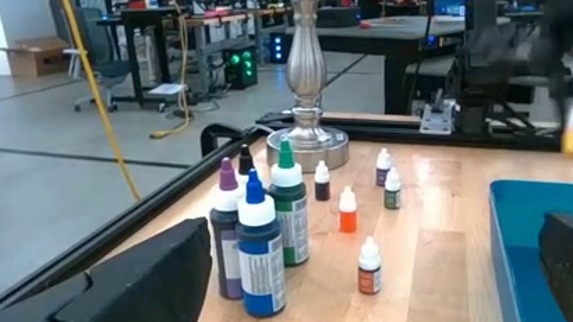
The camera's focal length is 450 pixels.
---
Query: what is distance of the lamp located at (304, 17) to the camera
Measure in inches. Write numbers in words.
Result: Twenty-four inches
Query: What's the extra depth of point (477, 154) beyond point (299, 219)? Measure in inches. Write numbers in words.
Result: Ten inches
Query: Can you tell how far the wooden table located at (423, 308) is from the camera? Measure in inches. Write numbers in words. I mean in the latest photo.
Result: Fourteen inches
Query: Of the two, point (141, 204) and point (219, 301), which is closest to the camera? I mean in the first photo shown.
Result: Point (219, 301)
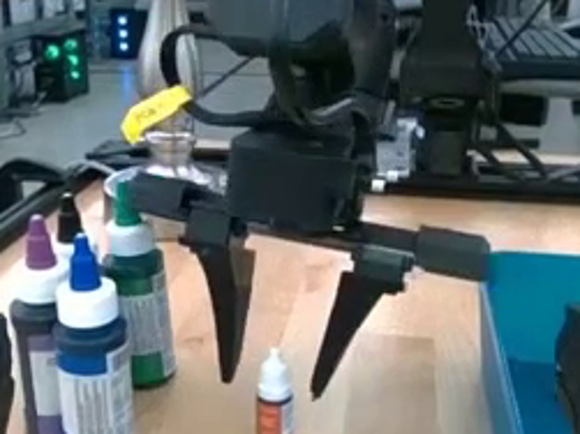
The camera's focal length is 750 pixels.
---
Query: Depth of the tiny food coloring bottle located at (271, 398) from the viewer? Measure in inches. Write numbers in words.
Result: Fifteen inches
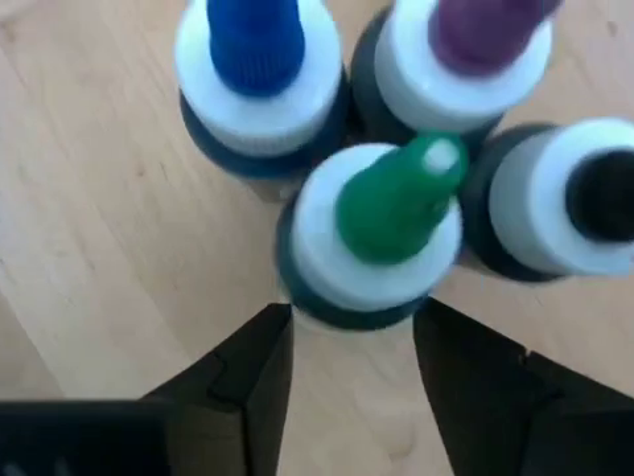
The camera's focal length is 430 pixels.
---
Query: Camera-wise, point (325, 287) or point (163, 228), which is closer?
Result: Point (325, 287)
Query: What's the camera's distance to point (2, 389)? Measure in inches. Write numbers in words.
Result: Six inches
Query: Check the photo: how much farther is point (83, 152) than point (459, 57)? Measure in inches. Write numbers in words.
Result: Four inches
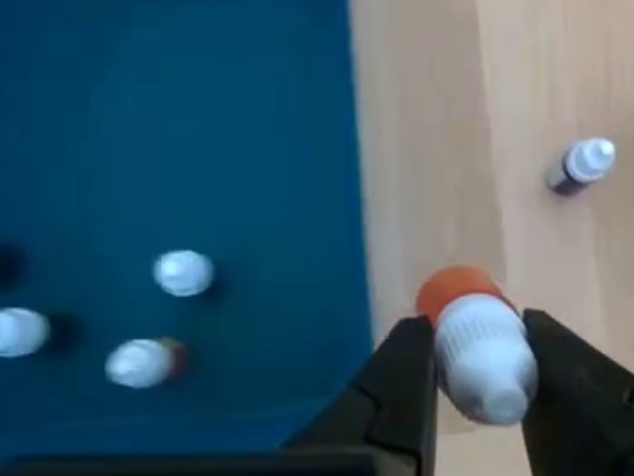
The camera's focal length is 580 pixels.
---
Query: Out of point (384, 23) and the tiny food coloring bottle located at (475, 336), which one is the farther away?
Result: Point (384, 23)
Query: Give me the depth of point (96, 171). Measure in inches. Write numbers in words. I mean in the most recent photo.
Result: Eleven inches
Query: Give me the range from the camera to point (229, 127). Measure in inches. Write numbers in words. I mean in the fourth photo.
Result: Twelve inches
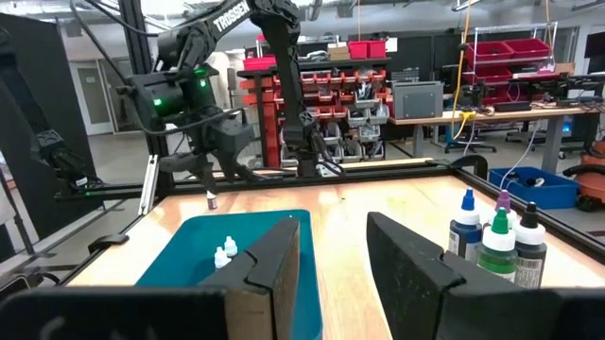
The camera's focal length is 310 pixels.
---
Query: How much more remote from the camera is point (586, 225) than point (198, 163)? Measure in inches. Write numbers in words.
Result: Sixty-four inches
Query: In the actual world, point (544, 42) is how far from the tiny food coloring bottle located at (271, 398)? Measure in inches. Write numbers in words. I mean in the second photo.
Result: Thirty-two inches
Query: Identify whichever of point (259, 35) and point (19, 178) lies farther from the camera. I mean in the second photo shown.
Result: Point (19, 178)
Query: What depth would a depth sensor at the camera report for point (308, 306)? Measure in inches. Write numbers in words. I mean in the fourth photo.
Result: Eleven inches
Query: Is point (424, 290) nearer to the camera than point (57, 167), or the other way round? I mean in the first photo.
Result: Point (424, 290)
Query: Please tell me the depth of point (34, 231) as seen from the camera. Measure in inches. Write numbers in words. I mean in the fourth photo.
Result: Eleven inches
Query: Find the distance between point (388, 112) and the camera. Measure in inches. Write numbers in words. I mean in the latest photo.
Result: Ninety-two inches
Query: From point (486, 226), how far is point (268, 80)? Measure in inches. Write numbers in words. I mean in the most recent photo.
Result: Ninety inches
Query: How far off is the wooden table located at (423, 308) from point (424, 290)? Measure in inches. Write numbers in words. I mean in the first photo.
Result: One inch
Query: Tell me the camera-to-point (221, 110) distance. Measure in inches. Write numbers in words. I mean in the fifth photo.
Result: Twenty inches
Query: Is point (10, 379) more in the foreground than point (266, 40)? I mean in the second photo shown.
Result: Yes
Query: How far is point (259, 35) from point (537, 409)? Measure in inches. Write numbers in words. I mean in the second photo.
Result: Ten inches
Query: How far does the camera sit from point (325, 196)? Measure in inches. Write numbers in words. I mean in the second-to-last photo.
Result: Eleven inches
